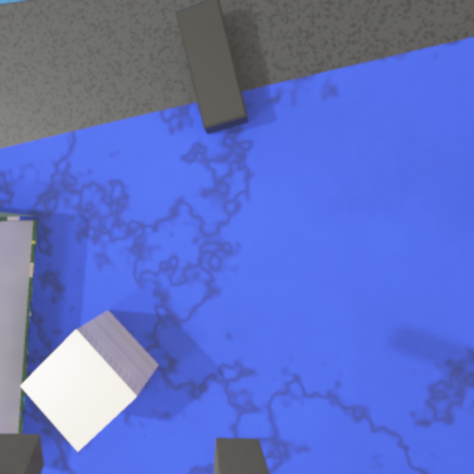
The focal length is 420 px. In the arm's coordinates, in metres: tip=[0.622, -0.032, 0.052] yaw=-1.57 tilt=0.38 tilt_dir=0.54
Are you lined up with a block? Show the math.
Block: pixel (90, 378)
Going straight down, the gripper lands at: (202, 320)
Gap right in the picture ≈ -0.043 m
Gap up in the picture ≈ -0.019 m
Picture right, in the arm's axes = (cos(yaw), sin(yaw)) = (cos(-1.57), sin(-1.57)) = (0.001, -1.000)
Picture up, in the arm's axes = (-sin(yaw), cos(yaw)) = (1.000, 0.001)
Move = gap right × picture right + gap up × picture up = -0.043 × (0.001, -1.000) + (-0.019) × (1.000, 0.001) = (-0.019, 0.043) m
Goal = tip + move = (0.622, -0.032) + (-0.019, 0.043) = (0.603, 0.011) m
Distance to move = √((-0.019)² + 0.043²) = 0.047 m
Lined up (within 0.02 m)? 0.047 ≥ 0.02, so no
